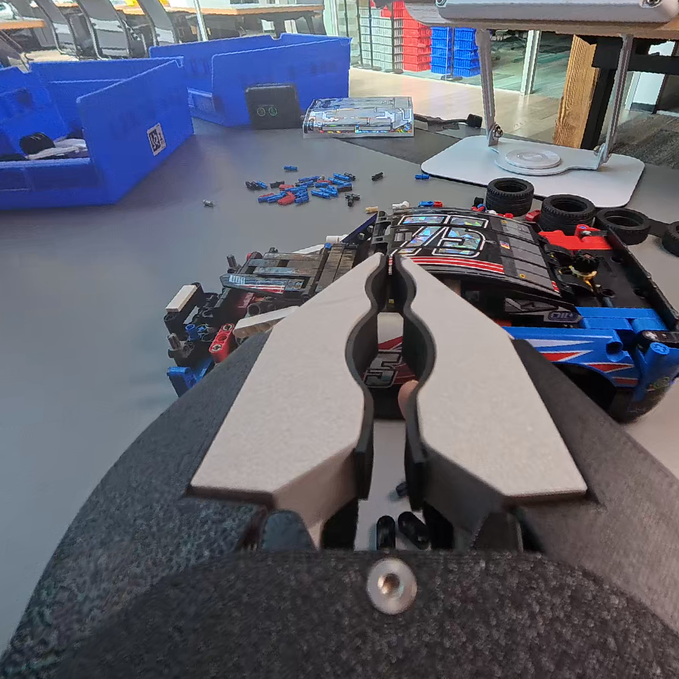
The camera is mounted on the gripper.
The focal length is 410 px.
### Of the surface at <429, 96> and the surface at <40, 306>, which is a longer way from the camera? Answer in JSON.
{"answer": "surface at <429, 96>"}

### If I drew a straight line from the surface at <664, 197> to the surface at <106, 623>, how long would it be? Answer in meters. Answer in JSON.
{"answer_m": 0.491}

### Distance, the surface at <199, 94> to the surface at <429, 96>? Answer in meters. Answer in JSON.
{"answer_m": 3.866}

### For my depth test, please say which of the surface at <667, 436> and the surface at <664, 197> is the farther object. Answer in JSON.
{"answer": "surface at <664, 197>"}

